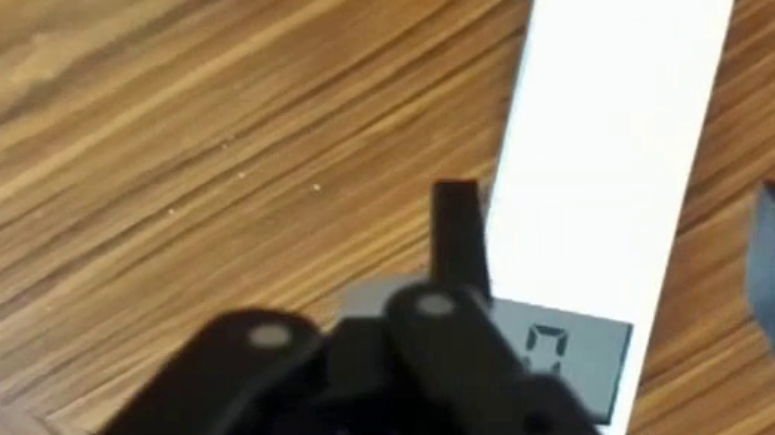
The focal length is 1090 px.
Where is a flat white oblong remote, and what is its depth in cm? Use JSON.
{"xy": [615, 116], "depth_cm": 25.2}
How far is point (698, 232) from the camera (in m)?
0.271
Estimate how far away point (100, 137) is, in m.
0.262
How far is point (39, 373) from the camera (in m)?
0.271
